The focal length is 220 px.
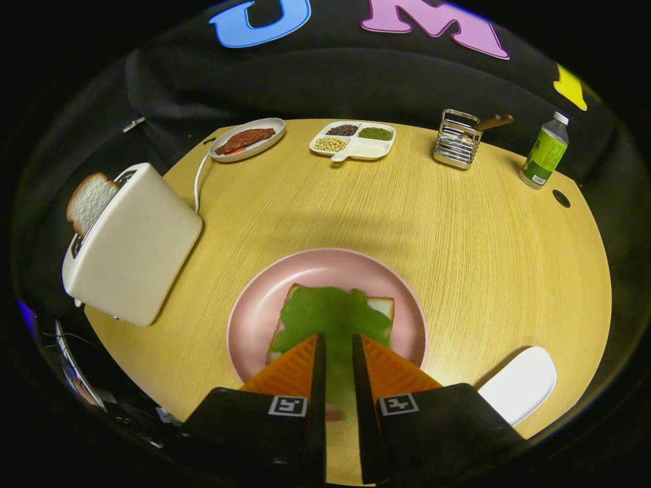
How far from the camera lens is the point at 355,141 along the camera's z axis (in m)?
0.386

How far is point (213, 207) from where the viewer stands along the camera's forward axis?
0.359m

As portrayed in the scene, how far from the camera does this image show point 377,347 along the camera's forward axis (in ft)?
0.407

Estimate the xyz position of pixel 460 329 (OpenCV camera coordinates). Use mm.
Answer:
(145, 105, 192)

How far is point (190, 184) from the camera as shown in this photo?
0.428m

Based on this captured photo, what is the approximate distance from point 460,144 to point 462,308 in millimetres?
306

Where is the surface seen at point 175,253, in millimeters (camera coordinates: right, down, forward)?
(-216, 13, 269)

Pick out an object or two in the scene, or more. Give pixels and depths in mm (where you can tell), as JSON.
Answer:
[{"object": "smooth white tray", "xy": [520, 383]}, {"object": "square bread", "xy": [382, 306], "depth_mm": 202}, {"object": "round pink plate", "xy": [252, 319], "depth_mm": 219}, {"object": "glossy cream toaster", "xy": [136, 247]}, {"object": "wood-grain table", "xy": [483, 244], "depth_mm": 244}]

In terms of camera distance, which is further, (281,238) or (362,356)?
(281,238)

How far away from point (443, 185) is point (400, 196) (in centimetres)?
8.4

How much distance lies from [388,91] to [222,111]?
55.8 cm

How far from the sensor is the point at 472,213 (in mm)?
274

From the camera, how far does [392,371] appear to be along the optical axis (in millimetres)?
94

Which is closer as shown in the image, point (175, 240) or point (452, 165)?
point (175, 240)

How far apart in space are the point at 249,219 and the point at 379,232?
0.193 meters

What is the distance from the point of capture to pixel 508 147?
401mm

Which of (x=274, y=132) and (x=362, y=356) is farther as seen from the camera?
(x=274, y=132)

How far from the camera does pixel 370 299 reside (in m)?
0.207
